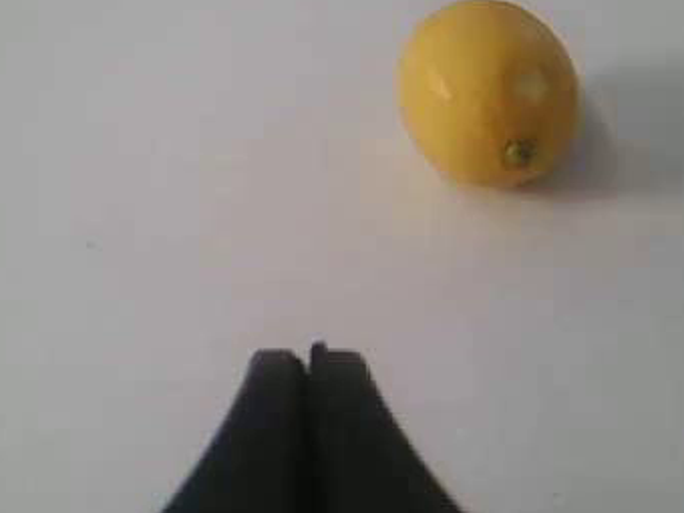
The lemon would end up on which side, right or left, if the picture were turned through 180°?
Left.
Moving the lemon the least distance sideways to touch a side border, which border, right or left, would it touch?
Right.
